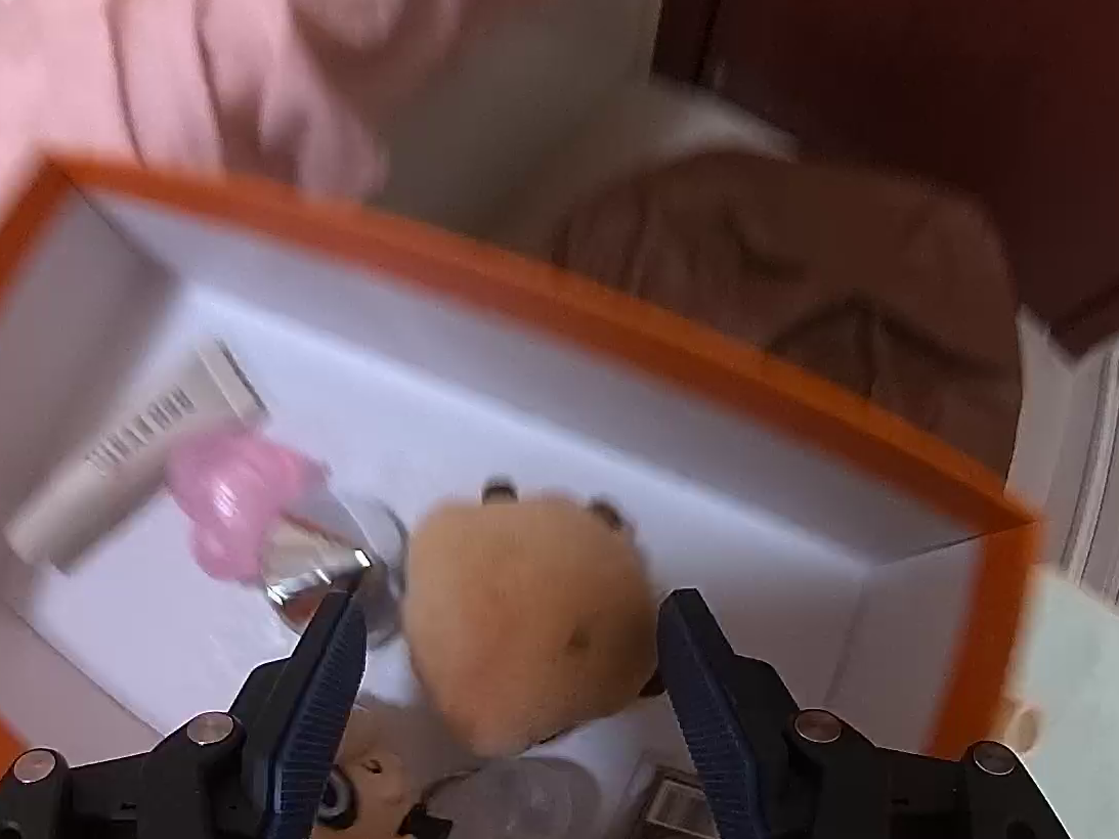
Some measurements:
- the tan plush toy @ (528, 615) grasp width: 52 mm.
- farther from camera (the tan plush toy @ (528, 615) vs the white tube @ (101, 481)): The white tube.
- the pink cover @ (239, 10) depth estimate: 275 mm.
